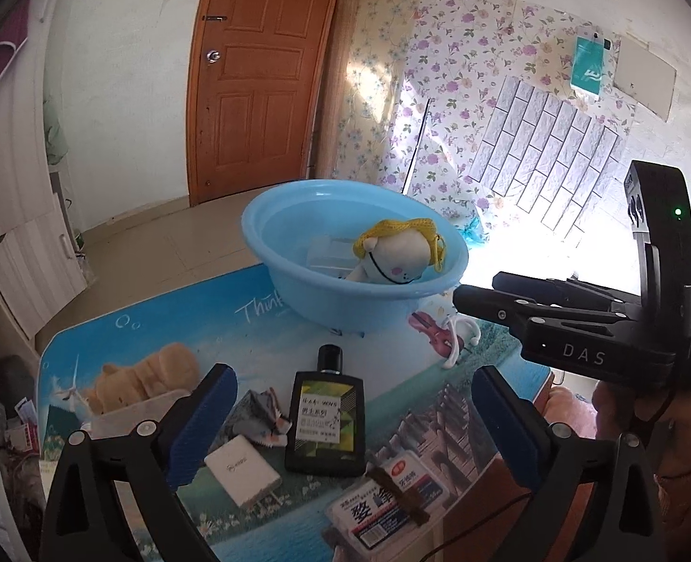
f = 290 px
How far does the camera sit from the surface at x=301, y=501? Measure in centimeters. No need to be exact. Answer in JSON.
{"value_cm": 17}
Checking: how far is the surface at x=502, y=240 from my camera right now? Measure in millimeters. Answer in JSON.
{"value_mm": 1358}
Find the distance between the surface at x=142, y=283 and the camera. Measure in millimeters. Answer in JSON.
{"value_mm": 1046}
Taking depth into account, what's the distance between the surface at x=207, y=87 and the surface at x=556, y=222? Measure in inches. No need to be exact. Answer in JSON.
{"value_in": 76}
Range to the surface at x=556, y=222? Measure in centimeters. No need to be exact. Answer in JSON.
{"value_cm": 110}
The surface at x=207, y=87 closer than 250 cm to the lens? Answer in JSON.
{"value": true}
